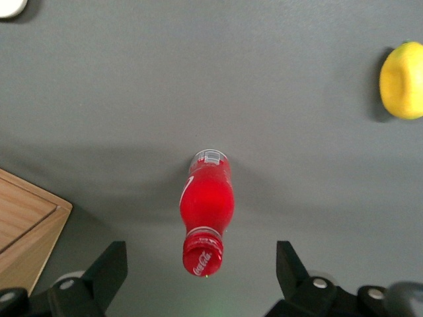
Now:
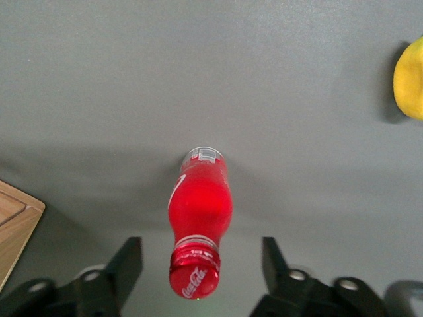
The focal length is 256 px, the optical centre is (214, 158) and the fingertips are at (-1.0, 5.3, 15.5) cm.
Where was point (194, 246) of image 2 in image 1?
[201, 235]
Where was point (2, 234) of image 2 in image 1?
[40, 231]
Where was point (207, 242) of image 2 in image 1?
[212, 231]
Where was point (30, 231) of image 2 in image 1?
[60, 228]
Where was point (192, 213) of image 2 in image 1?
[199, 209]
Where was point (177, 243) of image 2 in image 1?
[188, 233]
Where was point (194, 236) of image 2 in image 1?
[201, 227]
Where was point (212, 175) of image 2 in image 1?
[216, 176]
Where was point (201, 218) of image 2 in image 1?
[207, 213]
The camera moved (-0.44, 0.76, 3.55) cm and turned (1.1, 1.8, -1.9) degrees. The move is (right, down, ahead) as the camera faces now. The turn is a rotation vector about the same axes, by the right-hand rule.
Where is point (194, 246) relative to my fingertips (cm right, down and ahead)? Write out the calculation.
In image 1: (201, 235)
Lens distortion: small
Corrected for the turn = (201, 235) rotated by (-1.1, -1.8, 1.9) degrees = (190, 240)
Disparity in y = 240 - 246 = -6 px, too small to triangulate
Estimated depth ~ 13.5 cm
Right of the camera = (x - centre x) * depth / focal length = (194 - 214) * 13.5 / 256 = -1.1 cm
Down from the camera = (y - centre y) * depth / focal length = (246 - 158) * 13.5 / 256 = 4.6 cm
Offset = (right, down, depth) - fingertips = (-1.1, 4.6, 13.5) - (-1.0, 5.3, 15.5) = (-0.1, -0.7, -2.0) cm
Between the fingers? yes
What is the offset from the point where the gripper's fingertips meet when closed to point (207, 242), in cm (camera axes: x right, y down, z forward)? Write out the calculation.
In image 1: (212, 231)
Lens distortion: small
Corrected for the turn = (212, 231) rotated by (-1.1, -1.8, 1.9) degrees = (201, 236)
Disparity in x = 201 - 207 = -6 px, too small to triangulate
Estimated depth ~ 14.0 cm
Right of the camera = (x - centre x) * depth / focal length = (207 - 214) * 14.0 / 256 = -0.4 cm
Down from the camera = (y - centre y) * depth / focal length = (242 - 158) * 14.0 / 256 = 4.6 cm
Offset = (right, down, depth) - fingertips = (-0.4, 4.6, 14.0) - (-1.0, 5.3, 15.5) = (0.6, -0.7, -1.5) cm
Between the fingers? yes
